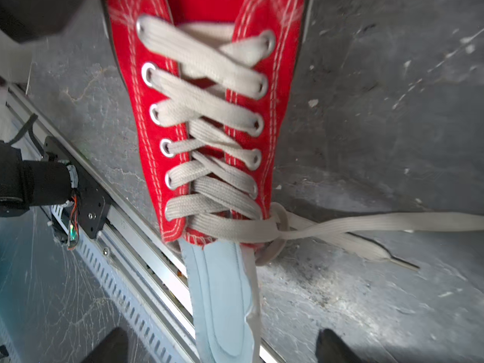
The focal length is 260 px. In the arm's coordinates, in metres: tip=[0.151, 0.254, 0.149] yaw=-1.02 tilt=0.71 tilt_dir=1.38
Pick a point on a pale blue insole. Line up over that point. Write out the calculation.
Pale blue insole: at (221, 313)
Going straight down, the gripper lands at: (319, 257)
Gap right in the picture: about -0.024 m
Gap up in the picture: about -0.009 m
Picture right, in the arm's axes = (cos(yaw), sin(yaw)) = (cos(-1.02), sin(-1.02)) = (0.523, -0.852)
Picture up, in the arm's axes = (-sin(yaw), cos(yaw)) = (0.852, 0.523)
Move = gap right * picture right + gap up * picture up = -0.024 * (0.523, -0.852) + (-0.009) * (0.852, 0.523) = (-0.020, 0.016) m
New position = tip + move = (0.151, 0.254) + (-0.020, 0.016) = (0.131, 0.270) m
Length of the move = sqrt((-0.020)^2 + 0.016^2) = 0.026 m
Already lined up (within 0.02 m)? 0.026 >= 0.02, so no
